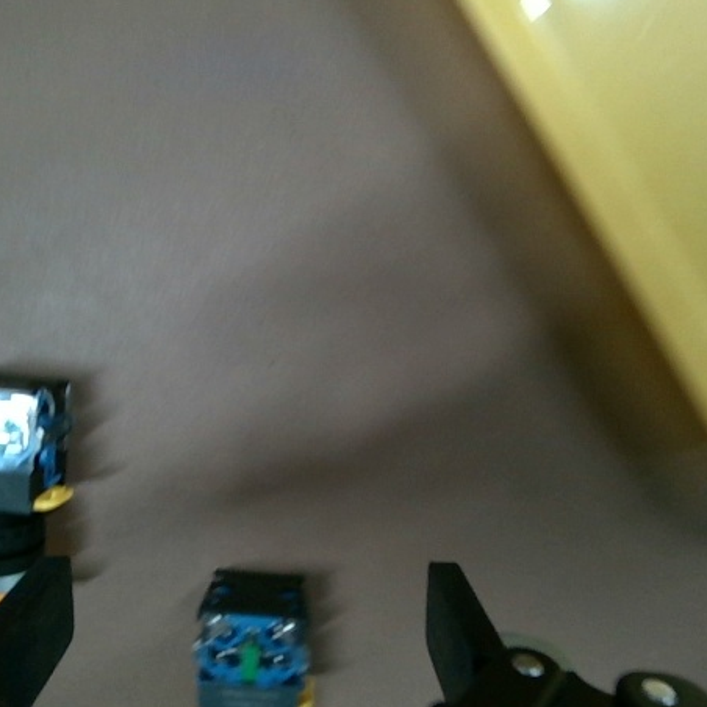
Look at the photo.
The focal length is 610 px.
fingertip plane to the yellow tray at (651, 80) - 4.0 cm
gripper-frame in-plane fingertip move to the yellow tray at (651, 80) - right: 12.3 cm, then up: 14.1 cm
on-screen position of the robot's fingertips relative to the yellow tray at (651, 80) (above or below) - below
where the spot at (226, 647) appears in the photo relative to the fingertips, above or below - below
